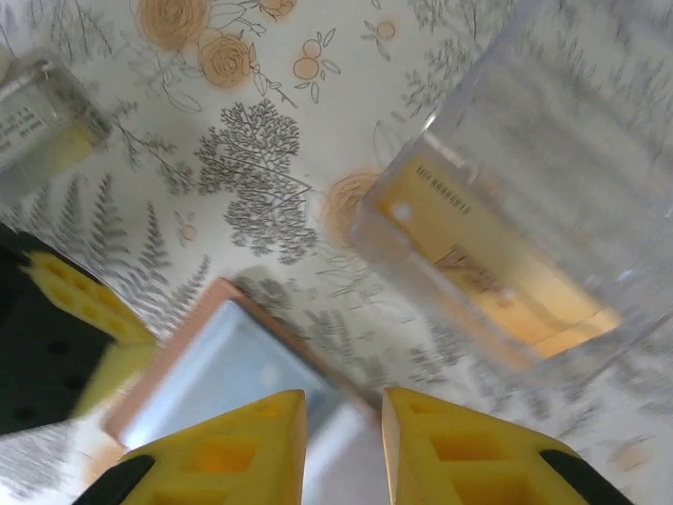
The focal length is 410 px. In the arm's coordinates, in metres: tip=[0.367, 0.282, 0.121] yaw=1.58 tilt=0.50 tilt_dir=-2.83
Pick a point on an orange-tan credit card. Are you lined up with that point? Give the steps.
Orange-tan credit card: at (505, 289)
Spot straight below the gripper: (377, 334)
Gap right in the picture ≈ 0.052 m
Gap up in the picture ≈ 0.023 m
Picture right, in the arm's axes = (cos(yaw), sin(yaw)) = (cos(1.58), sin(1.58)) = (-0.009, 1.000)
Picture up, in the arm's axes = (-sin(yaw), cos(yaw)) = (-1.000, -0.009)
Move = gap right * picture right + gap up * picture up = 0.052 * (-0.009, 1.000) + 0.023 * (-1.000, -0.009) = (-0.023, 0.052) m
New position = tip + move = (0.367, 0.282) + (-0.023, 0.052) = (0.344, 0.334) m
Length of the move = sqrt((-0.023)^2 + 0.052^2) = 0.057 m
Lined up (within 0.02 m)? 0.057 >= 0.02, so no
